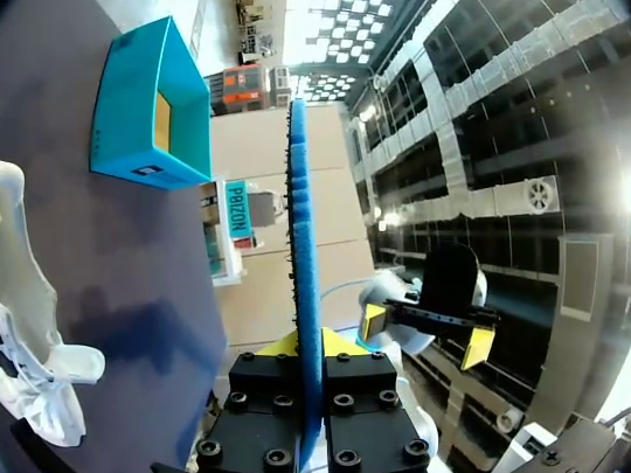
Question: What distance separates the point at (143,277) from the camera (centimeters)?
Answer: 43.7 centimeters

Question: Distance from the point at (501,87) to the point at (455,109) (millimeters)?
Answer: 1242 millimeters

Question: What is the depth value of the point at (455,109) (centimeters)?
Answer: 375.8 centimeters

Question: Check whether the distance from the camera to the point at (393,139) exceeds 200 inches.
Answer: yes

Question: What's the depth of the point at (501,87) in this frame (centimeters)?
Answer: 255.4 centimeters

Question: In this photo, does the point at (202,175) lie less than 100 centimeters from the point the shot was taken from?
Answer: yes

